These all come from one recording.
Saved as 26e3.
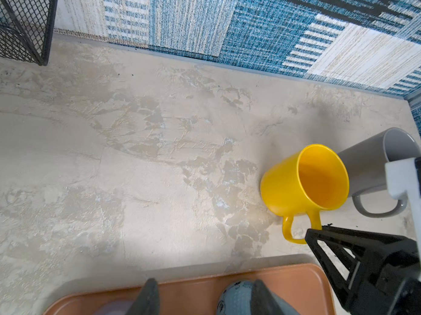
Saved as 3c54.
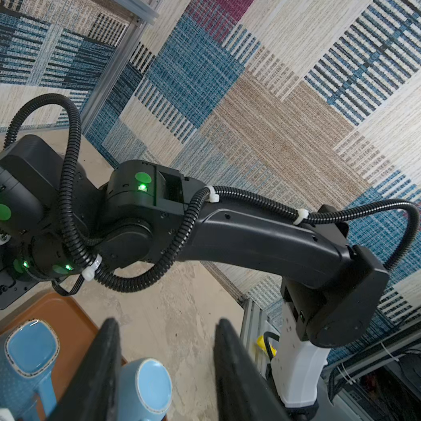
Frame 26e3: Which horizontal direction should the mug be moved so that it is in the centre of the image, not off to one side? left
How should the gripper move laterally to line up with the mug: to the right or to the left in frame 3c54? left
